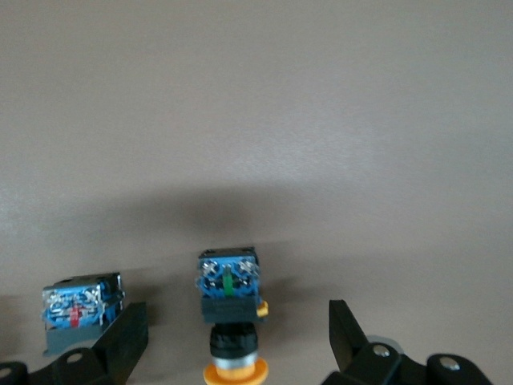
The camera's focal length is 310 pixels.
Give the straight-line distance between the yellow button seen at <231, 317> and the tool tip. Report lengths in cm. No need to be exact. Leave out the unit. 2
